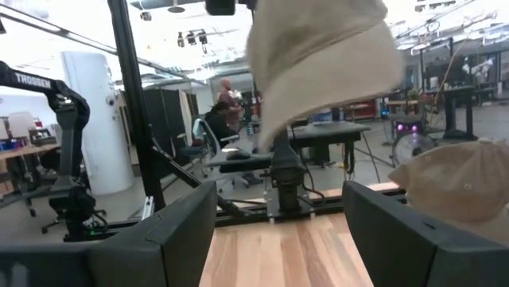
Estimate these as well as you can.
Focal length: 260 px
- gap fingertips the hat located at column 453, row 179: 0.378 m
